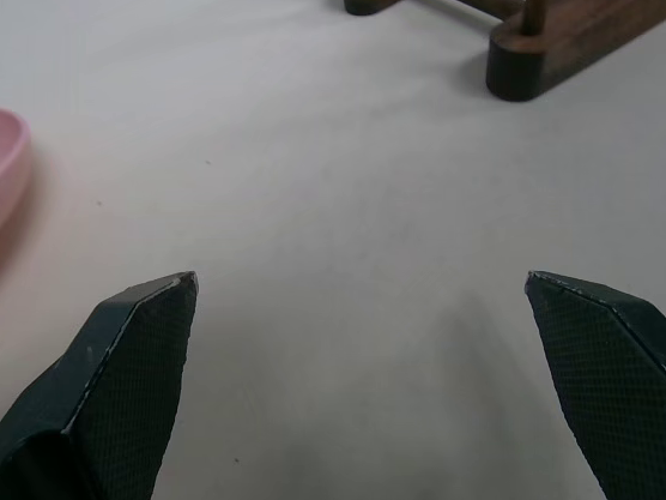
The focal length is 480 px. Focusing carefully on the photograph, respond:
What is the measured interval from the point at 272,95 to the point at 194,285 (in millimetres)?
116

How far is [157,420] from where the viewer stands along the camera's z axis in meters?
0.076

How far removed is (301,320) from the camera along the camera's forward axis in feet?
0.411

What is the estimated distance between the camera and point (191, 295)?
0.097 m

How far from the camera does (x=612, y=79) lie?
16.8cm

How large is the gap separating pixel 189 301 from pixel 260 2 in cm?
20.6

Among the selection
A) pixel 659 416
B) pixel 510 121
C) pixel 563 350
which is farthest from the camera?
pixel 510 121

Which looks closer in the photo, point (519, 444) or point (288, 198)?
point (519, 444)

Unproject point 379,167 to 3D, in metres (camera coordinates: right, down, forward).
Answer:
(0.015, -0.027, 0.158)

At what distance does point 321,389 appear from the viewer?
113 mm

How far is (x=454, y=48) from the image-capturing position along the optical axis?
0.637 ft

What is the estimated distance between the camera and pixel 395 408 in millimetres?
108

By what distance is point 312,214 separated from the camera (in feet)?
0.489

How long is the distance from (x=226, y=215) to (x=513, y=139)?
9.7 cm

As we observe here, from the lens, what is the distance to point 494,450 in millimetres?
100

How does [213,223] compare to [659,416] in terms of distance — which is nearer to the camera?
[659,416]

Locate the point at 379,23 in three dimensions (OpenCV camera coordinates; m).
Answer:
(0.021, -0.104, 0.217)

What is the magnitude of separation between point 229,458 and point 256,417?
11mm

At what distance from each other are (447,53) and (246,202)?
0.346 ft

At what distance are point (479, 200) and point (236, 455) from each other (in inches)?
3.81

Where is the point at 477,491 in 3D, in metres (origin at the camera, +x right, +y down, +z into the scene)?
(0.029, 0.048, 0.095)

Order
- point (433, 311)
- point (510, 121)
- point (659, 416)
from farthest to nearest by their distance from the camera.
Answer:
point (510, 121), point (433, 311), point (659, 416)

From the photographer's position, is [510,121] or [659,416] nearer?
[659,416]
